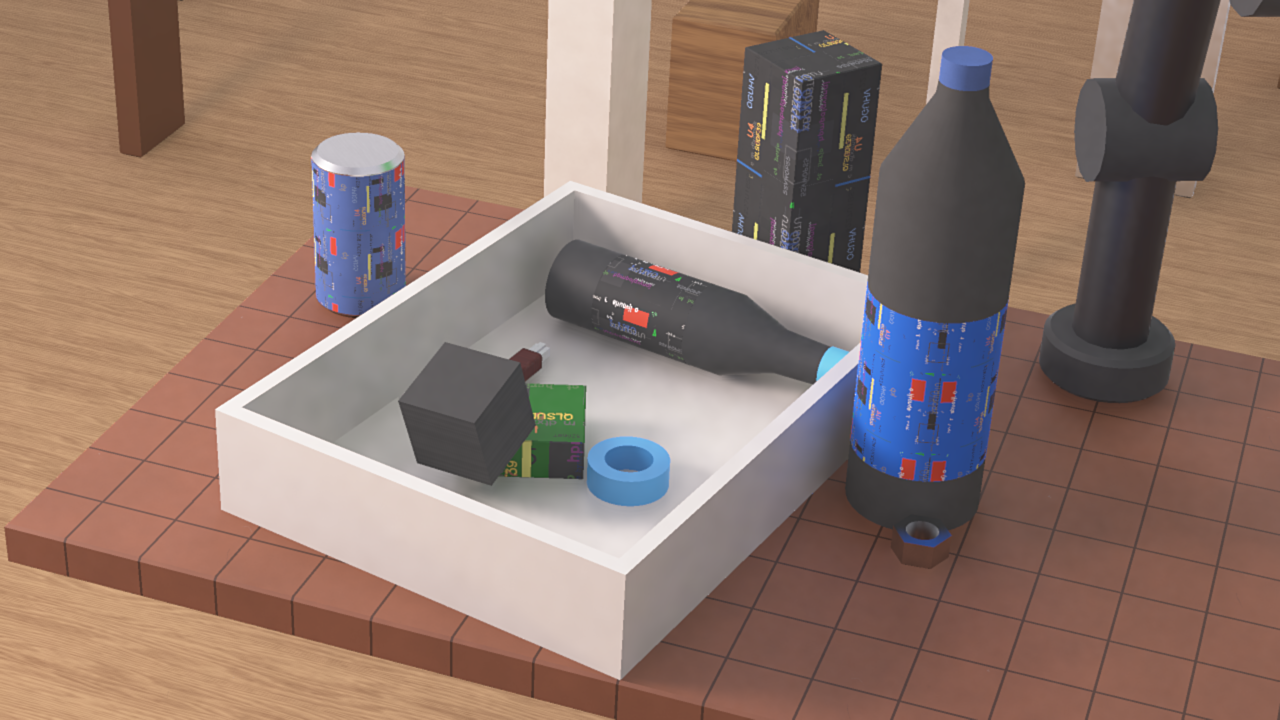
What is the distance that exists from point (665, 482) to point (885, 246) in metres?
0.22

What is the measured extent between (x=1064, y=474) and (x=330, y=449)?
1.625ft

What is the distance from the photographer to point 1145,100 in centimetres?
149.8

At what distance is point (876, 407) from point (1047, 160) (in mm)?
2417

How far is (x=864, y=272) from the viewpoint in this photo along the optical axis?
3.39 metres

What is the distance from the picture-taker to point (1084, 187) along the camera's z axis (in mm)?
3673

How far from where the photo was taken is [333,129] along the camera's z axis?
3.74 metres

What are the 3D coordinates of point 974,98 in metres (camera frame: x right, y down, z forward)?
(0.196, -0.153, 1.331)

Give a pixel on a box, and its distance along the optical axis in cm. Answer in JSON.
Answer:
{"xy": [807, 146], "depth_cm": 159.1}

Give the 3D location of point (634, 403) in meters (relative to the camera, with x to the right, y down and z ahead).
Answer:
(-0.004, 0.030, 1.569)

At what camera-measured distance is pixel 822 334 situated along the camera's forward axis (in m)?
1.62

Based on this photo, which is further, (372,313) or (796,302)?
(796,302)

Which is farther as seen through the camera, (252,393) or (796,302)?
(796,302)

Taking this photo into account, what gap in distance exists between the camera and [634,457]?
149.1 centimetres

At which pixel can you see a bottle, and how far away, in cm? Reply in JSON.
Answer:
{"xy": [936, 305], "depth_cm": 136.9}

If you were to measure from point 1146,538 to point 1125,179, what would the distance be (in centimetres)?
24.8

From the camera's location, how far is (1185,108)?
1.50 metres

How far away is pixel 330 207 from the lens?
1615 millimetres

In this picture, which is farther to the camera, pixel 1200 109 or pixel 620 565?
pixel 1200 109
